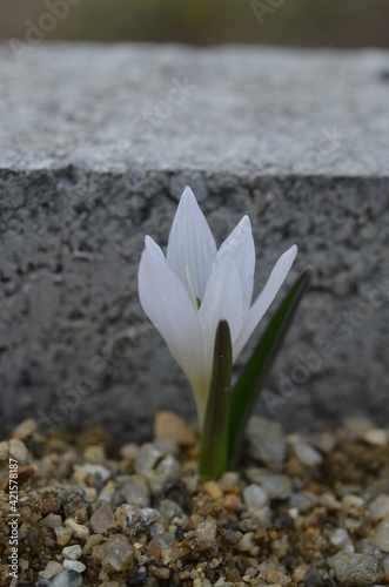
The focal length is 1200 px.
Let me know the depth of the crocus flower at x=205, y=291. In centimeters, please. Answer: The depth is 22.4 centimeters.
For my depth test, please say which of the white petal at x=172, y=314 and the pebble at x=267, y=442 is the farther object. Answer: Farther: the pebble
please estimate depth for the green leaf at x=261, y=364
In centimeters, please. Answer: I'd estimate 24.0 centimeters.
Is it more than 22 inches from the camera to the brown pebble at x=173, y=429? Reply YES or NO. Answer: NO
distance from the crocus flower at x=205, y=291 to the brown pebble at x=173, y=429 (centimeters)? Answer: Around 5.6 centimeters.
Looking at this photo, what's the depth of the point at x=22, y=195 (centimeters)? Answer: 24.8 centimeters.
